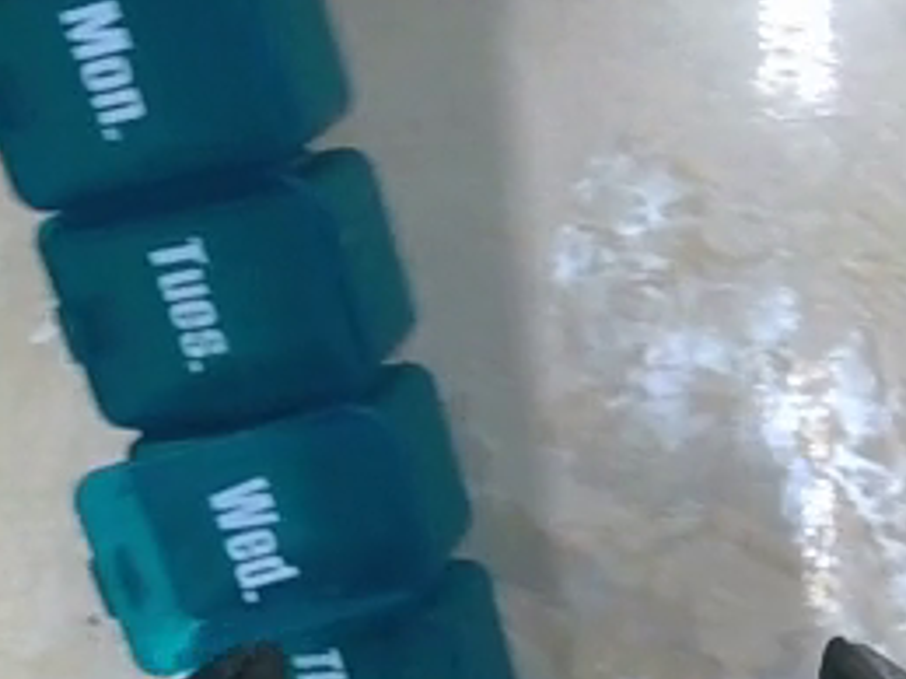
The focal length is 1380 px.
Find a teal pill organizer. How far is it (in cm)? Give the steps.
Position in the image: (250, 302)
Endpoints: (65, 333), (401, 264)
Span in pixels = √((401 - 65)² + (333 - 264)²) = 343 px
Physical span ≈ 4.3 cm
Depth = focal length × physical span / span in pixels = 1380 × 4.3 / 343 = 17.3 cm
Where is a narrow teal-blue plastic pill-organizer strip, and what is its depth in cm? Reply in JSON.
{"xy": [141, 33], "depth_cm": 15.4}
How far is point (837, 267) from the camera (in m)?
0.218
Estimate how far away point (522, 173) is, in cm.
22.0
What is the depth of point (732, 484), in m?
0.221
